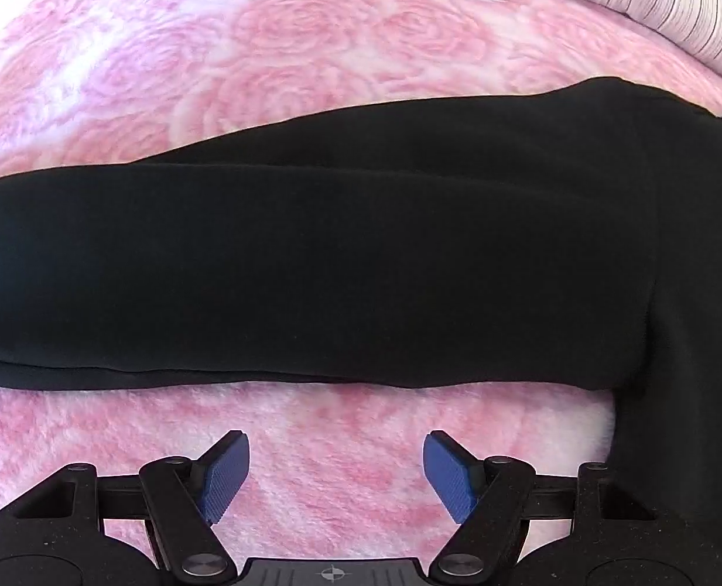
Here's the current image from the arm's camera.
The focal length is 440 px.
[request] So how far away from us is the pink rose-patterned blanket at [193, 46] in this picture? Measure in centimetres.
[reply] I'd estimate 28.2 cm.
[request] Okay, the surface at [346, 62] versus the surface at [583, 453]: which one's closer to the camera?
[reply] The surface at [583, 453] is closest.
[request] How far off is the surface at [366, 366] from whoever took this picture? Measure in centimetres.
[reply] 17.2 cm, roughly.
